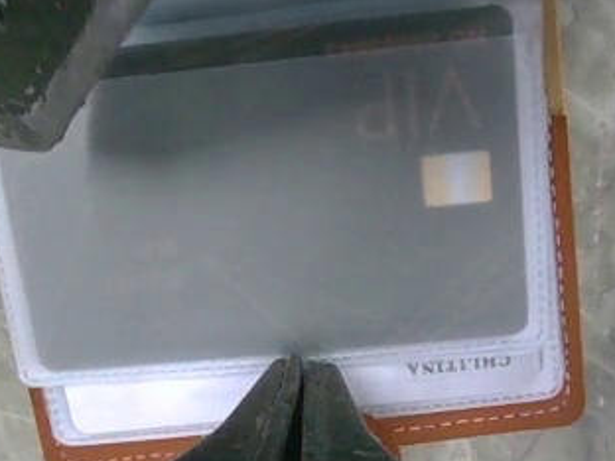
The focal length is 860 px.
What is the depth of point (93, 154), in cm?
14.0
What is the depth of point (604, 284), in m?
0.15
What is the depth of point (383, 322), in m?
0.15
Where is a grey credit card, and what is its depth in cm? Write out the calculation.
Position in the image: (269, 207)
Opposite edges: (15, 222), (519, 168)
Apparent size = sqrt((519 - 15)^2 + (222 - 168)^2) = 507 px
Actual size: about 8.4 cm
Distance = focal length * actual size / apparent size = 860 * 8.4 / 507 = 14.2 cm
